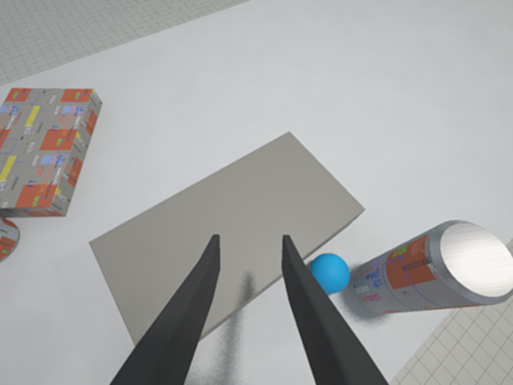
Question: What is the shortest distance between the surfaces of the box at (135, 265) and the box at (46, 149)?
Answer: 3.1in.

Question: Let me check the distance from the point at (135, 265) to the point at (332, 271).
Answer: 7.0in.

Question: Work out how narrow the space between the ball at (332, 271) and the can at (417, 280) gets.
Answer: 0.4in.

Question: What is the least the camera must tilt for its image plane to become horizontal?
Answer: 28 degrees.

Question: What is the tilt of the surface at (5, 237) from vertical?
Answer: 0 degrees.

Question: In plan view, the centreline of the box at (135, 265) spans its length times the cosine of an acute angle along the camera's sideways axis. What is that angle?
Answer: 36 degrees.

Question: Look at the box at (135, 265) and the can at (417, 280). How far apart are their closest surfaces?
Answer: 1.6in.

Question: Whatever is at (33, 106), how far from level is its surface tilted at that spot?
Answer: 0 degrees.

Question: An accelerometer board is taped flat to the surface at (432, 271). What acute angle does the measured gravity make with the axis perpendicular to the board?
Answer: 89 degrees.

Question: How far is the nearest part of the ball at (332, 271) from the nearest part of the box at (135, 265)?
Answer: 0.2in.

